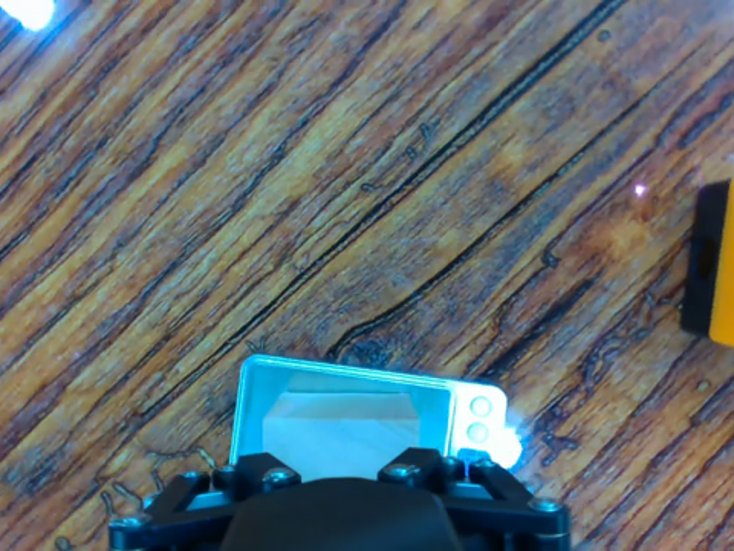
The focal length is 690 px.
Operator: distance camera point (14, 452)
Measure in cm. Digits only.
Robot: 33.4
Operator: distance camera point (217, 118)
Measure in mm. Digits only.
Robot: 327
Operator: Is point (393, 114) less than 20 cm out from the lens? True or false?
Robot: False.
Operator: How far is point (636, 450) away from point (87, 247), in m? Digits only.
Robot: 0.279
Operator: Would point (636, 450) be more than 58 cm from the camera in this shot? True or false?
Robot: False.
